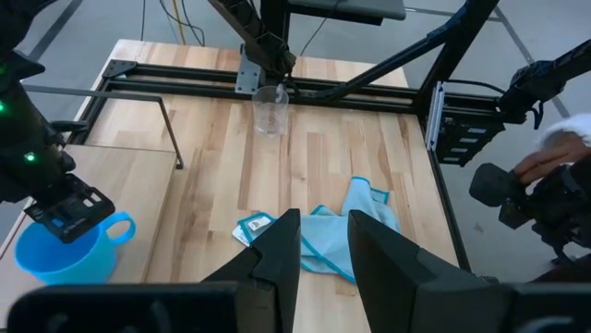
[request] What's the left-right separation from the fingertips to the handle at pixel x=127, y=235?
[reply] Left 0.267 m.
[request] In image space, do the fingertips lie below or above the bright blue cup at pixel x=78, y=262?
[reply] Above.
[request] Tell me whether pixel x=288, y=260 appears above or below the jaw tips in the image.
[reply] Below.
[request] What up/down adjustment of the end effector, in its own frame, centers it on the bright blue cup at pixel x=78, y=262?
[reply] Down 0.167 m.
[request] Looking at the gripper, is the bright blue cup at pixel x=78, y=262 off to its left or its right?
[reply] Left.
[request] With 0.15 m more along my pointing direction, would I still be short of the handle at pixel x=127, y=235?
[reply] Yes.
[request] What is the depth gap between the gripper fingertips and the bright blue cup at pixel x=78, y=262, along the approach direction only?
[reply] 0.194 m.
